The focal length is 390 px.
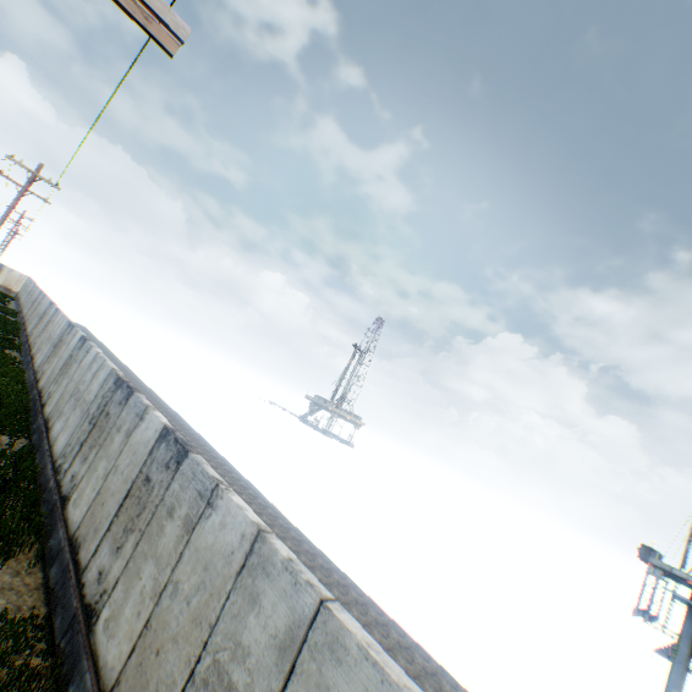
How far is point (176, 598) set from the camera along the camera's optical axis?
5.00 m

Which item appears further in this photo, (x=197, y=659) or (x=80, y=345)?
(x=80, y=345)

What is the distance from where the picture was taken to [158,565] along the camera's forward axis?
554 centimetres

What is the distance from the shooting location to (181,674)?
4398 mm

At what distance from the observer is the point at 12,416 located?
14.0 m

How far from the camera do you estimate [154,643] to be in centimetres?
489

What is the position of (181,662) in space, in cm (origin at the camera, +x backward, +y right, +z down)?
(-448, -187, 357)

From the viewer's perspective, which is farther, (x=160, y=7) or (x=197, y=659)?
(x=197, y=659)

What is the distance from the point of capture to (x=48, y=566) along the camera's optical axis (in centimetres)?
774

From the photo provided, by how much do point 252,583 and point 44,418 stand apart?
515 inches

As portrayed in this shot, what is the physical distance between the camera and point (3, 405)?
14.5m

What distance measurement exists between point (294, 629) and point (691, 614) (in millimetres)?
17997

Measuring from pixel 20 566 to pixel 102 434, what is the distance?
2.80 meters

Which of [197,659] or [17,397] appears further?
[17,397]

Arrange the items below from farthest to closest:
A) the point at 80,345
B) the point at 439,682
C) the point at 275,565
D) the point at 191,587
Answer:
1. the point at 80,345
2. the point at 439,682
3. the point at 191,587
4. the point at 275,565

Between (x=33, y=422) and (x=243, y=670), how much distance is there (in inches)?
569

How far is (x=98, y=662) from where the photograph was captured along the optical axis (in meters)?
5.44

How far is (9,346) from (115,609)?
2607 cm

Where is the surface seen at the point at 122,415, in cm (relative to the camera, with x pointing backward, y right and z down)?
(-887, -514, 158)

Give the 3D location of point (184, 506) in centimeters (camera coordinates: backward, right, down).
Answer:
(-577, -240, 237)

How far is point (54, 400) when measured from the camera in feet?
44.6

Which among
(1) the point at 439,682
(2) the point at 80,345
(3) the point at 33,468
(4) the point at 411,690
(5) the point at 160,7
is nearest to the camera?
(5) the point at 160,7

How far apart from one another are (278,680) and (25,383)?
69.9ft
